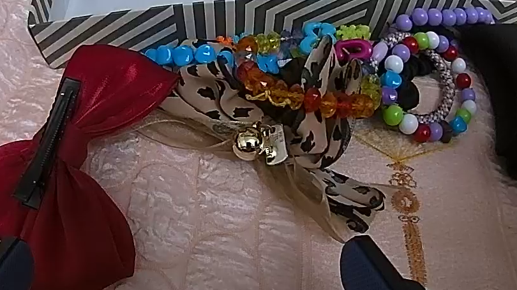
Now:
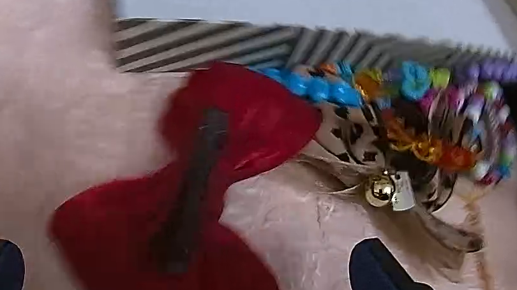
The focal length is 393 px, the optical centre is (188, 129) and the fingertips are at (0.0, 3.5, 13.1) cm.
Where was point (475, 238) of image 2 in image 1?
[381, 194]
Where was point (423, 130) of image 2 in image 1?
[297, 81]
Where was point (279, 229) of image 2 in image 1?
[150, 182]
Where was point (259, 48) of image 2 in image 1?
[153, 31]
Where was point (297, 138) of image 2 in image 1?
[149, 98]
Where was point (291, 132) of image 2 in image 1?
[144, 92]
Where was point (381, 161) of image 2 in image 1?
[257, 116]
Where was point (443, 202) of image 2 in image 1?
[335, 155]
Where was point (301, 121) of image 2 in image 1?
[155, 83]
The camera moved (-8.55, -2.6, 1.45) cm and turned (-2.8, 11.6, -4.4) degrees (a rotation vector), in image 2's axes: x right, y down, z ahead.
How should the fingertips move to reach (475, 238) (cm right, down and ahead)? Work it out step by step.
Match in image 1: (381, 194)
Lens distortion: too large to triangulate
Estimated depth ≈ 14.6 cm
Right of the camera ≈ 13.8 cm
Down from the camera ≈ 5.2 cm
Offset = (right, down, depth) − fingertips = (13.8, 5.2, 14.6) − (0.0, 3.5, 13.1) = (13.8, 1.7, 1.5) cm
Would the fingertips close on that exact spot? no
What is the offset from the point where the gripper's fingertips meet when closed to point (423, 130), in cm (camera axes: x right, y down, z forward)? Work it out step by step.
Match in image 1: (297, 81)
Lens distortion: too large to triangulate
Estimated depth ≈ 14.3 cm
Right of the camera ≈ 9.8 cm
Down from the camera ≈ 0.1 cm
Offset = (right, down, depth) − fingertips = (9.8, 0.1, 14.3) − (0.0, 3.5, 13.1) = (9.8, -3.4, 1.2) cm
Would the fingertips close on that exact spot? no
